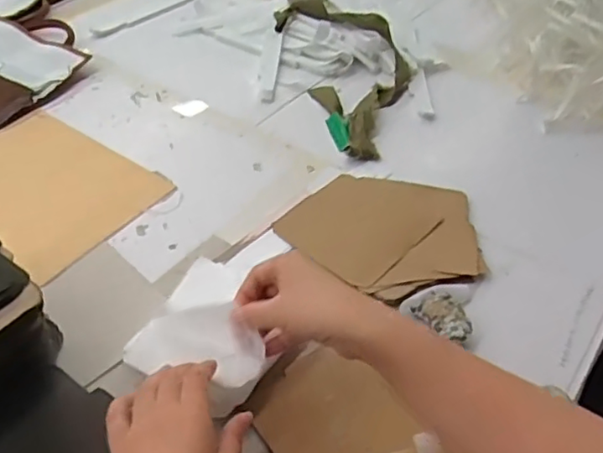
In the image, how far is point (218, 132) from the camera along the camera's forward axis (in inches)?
30.27

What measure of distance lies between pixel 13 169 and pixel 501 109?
61.4 cm

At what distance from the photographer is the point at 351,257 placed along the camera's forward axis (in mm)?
620

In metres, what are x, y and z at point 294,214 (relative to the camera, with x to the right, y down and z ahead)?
(-0.007, -0.013, 0.666)

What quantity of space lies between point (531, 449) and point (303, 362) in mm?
214

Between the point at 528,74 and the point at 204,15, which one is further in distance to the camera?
the point at 204,15

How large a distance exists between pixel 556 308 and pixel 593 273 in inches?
2.08

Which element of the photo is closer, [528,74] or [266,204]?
[266,204]

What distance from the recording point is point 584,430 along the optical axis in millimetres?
373

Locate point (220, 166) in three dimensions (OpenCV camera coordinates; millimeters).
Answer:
(-94, -70, 725)

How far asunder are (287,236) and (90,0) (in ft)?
1.974

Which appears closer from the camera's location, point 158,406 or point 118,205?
point 158,406

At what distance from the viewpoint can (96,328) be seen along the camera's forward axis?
56.2cm

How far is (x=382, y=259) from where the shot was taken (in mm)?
617

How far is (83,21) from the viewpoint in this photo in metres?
0.942

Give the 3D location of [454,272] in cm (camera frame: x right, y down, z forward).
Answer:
(14.8, 4.4, 60.7)

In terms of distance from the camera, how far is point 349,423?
502mm

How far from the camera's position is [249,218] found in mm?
664

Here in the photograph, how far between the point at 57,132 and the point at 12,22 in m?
0.279

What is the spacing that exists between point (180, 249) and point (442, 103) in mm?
413

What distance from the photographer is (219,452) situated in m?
0.421

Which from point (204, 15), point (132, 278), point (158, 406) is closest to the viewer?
point (158, 406)

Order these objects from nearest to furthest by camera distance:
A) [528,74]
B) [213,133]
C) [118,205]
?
[118,205] < [213,133] < [528,74]
